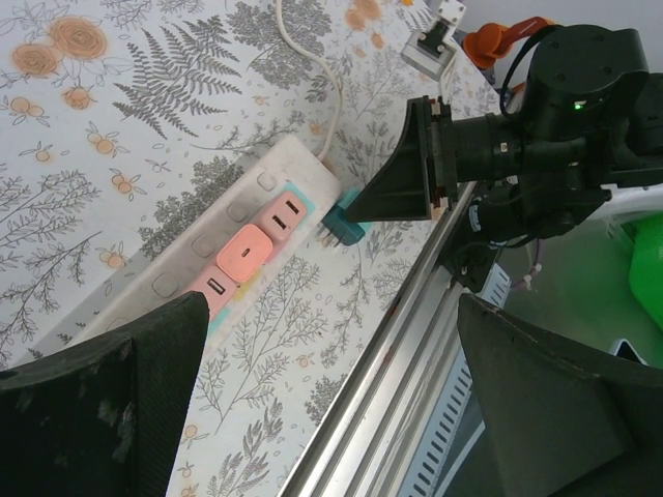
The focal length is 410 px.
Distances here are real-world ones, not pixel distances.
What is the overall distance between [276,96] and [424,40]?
162 millimetres

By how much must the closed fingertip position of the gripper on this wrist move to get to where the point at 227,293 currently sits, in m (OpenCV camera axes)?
(-0.067, 0.010, 0.118)

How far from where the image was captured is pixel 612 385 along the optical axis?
0.214ft

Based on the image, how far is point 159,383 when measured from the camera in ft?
0.356

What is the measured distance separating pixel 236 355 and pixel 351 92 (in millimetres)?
330

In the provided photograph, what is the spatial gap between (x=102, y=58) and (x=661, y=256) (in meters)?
0.823

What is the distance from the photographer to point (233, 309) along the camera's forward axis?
1.025 ft

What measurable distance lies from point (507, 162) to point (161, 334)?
1.022 feet

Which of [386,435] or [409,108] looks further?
[386,435]

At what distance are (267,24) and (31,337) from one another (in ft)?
1.246

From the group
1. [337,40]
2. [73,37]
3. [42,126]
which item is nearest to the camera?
[42,126]

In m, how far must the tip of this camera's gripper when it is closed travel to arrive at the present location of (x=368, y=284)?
0.276

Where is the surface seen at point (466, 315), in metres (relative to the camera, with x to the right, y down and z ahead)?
(0.047, 0.022, 0.136)

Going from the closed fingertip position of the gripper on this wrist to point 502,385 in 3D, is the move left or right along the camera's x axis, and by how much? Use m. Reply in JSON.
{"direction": "right", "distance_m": 0.045}

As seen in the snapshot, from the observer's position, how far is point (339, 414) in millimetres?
368

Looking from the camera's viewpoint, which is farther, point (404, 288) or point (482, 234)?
point (482, 234)

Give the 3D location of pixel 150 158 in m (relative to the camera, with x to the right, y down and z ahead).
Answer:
(-0.150, -0.077, 0.341)

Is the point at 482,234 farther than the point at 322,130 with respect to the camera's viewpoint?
Yes

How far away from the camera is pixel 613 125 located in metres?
0.296

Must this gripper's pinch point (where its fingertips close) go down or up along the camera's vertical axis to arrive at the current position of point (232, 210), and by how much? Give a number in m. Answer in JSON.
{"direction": "up", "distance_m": 0.050}

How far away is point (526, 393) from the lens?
3.69 inches

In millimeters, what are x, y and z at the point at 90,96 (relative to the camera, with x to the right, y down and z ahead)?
(-194, -125, 330)

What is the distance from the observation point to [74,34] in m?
0.336

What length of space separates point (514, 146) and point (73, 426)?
1.123ft

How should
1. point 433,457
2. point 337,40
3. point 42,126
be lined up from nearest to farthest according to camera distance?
1. point 42,126
2. point 433,457
3. point 337,40

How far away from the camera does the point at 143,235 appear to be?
32.2 cm

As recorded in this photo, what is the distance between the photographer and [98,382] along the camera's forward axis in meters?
0.082
